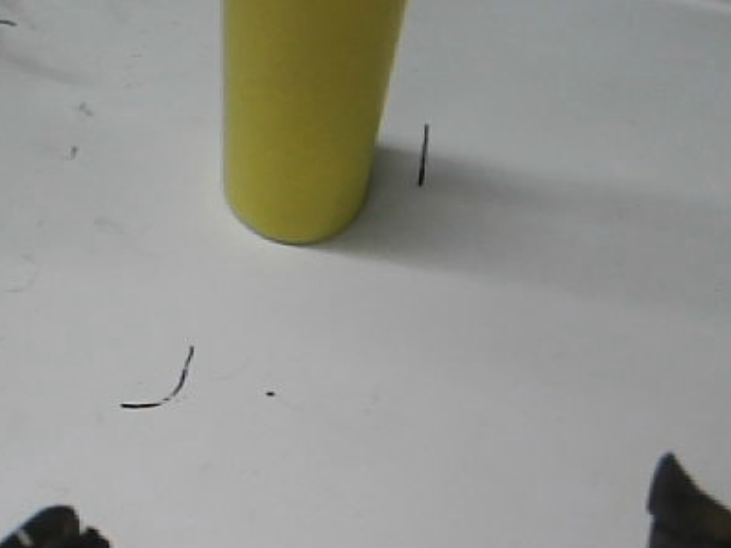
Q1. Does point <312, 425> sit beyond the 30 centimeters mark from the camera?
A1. yes

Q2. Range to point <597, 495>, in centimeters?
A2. 35.6 centimeters.

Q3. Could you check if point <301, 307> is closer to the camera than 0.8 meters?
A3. yes

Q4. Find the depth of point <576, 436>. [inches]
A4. About 14.5 inches.

